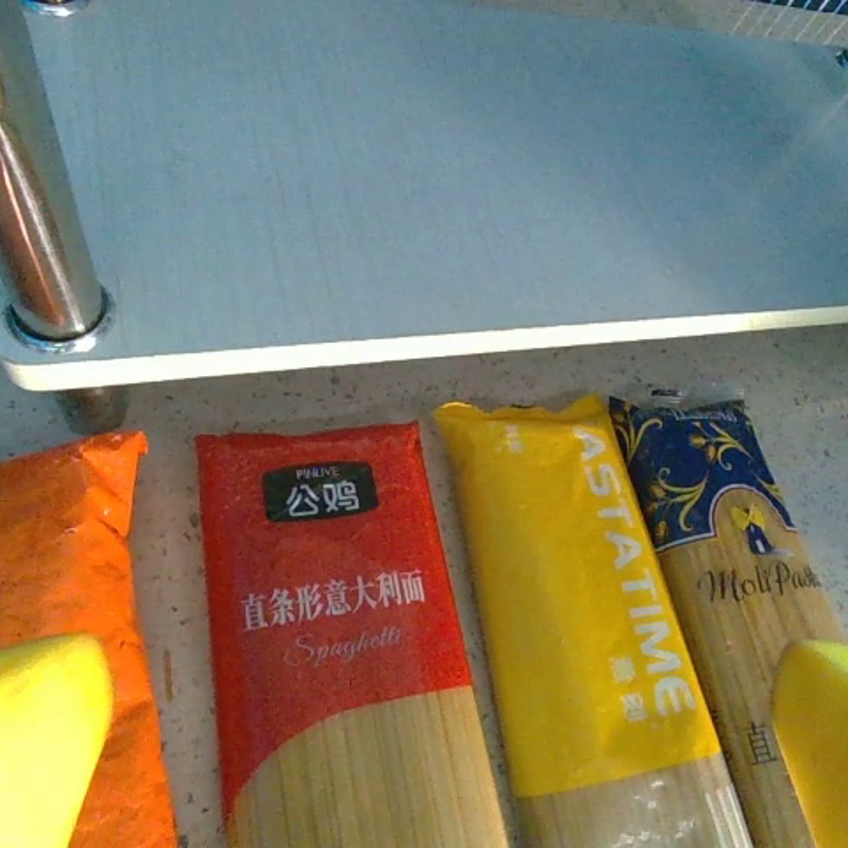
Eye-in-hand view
### If the image were rotated by two quarter turns, would the orange bag at (2,555) sit on the left or right?
Right.

### To drag the yellow pack at (599,702) toward the middle of the image, which side of it do you hold, left or right?
Left.

